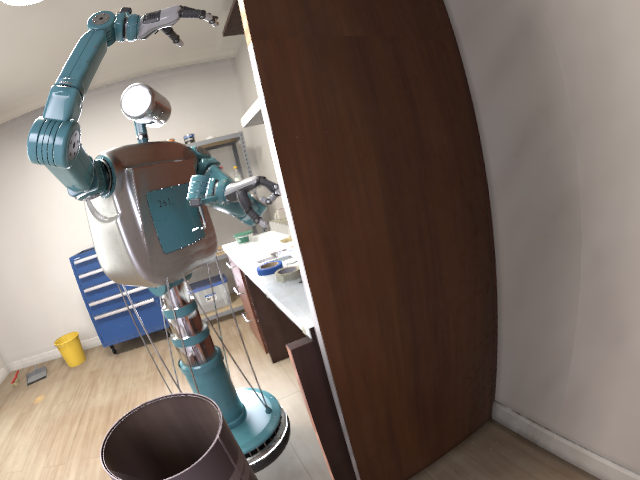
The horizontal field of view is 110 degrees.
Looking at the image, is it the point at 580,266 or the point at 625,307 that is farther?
the point at 580,266

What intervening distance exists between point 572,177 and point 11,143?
161.35 inches

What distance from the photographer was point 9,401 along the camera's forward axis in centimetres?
175.9

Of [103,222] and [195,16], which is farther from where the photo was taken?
[103,222]

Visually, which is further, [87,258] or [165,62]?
[165,62]

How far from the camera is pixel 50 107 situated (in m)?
0.43

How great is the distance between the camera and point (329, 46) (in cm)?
68.5

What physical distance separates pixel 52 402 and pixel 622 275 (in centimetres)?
329.7

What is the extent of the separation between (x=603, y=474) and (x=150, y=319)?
10.238 ft

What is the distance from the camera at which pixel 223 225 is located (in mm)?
3239

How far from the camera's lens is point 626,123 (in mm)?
487

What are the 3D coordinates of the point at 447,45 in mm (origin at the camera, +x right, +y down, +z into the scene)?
(382, -583, 830)

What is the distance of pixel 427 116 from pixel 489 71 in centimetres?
25.7

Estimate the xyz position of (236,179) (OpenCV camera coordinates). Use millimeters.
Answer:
(-750, -544, 2897)

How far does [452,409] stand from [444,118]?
961 mm

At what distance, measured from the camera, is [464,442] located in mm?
1072

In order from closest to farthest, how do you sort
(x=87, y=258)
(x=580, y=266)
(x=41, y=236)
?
1. (x=580, y=266)
2. (x=87, y=258)
3. (x=41, y=236)

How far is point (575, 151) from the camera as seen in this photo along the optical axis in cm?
63.9

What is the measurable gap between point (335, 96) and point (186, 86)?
2.86 meters

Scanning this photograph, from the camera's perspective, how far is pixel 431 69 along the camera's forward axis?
81.2 cm

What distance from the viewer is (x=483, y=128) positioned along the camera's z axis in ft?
2.92

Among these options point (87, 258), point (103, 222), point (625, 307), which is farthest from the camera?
point (87, 258)

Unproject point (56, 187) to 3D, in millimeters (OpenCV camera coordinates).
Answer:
(-2548, -508, 2489)
